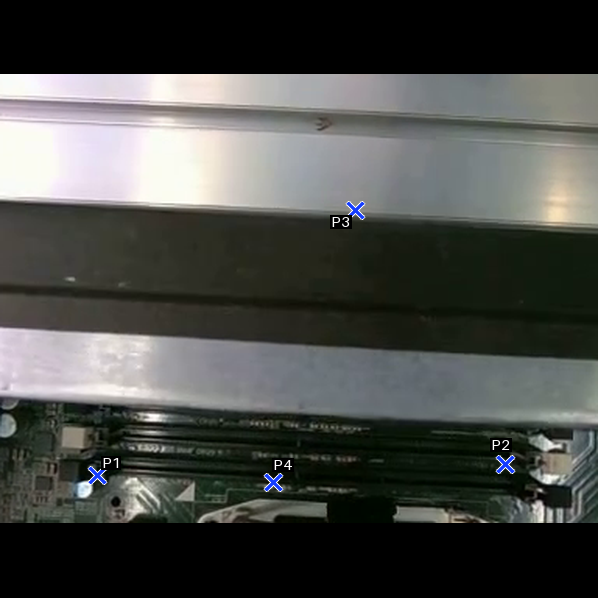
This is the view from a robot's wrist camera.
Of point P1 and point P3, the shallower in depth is point P1.
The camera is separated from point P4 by 8.0 inches.
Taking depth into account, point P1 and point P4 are 2.2 inches apart.
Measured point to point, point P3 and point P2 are 4.2 inches apart.
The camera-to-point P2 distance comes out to 7.9 inches.
